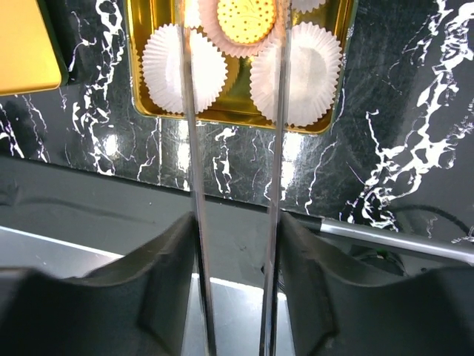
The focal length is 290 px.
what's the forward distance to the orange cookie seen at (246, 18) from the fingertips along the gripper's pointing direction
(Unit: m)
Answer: 0.166 m
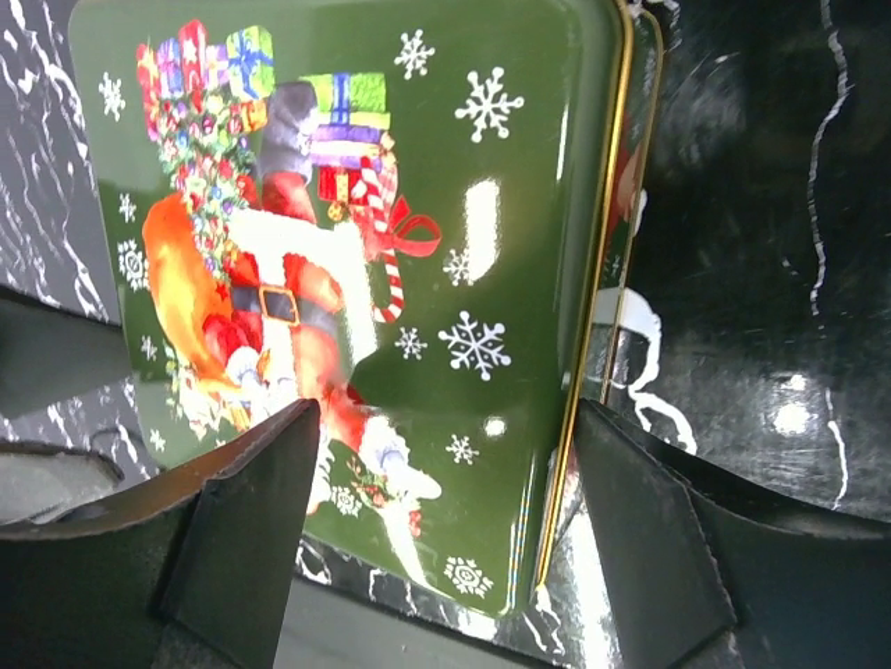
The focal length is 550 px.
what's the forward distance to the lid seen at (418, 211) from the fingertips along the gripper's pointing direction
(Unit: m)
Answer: 0.021 m
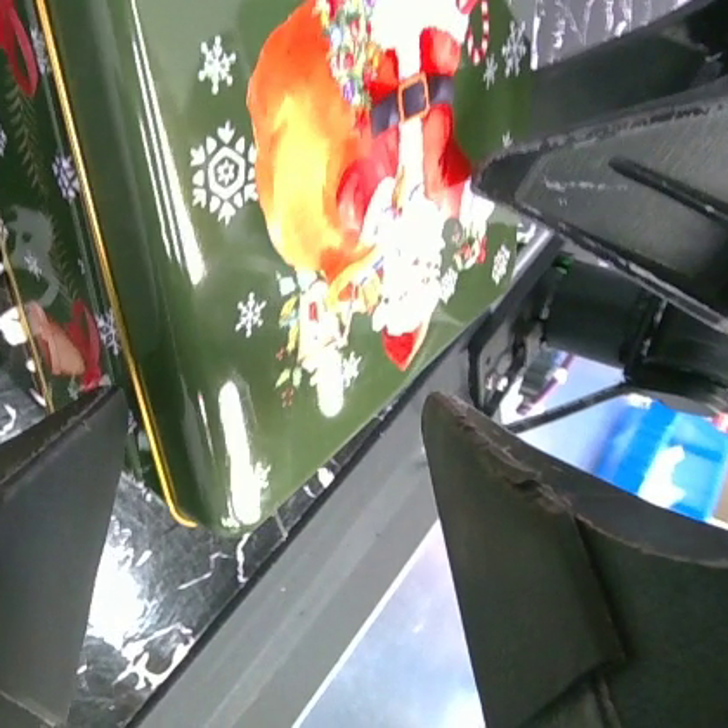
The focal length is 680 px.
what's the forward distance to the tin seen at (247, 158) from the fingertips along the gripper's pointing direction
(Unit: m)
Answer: 0.027 m
